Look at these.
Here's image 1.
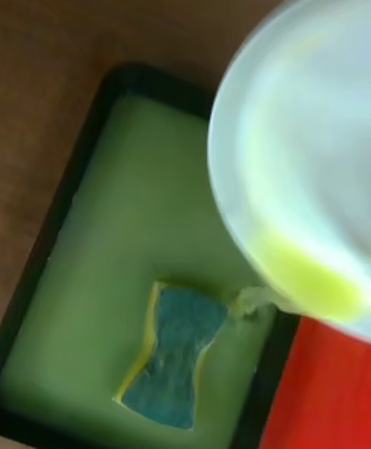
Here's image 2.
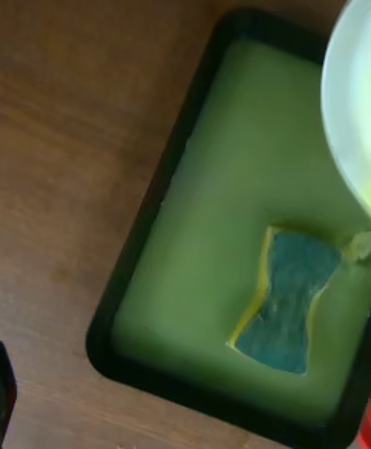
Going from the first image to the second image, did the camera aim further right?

no

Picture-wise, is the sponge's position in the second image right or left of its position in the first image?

right

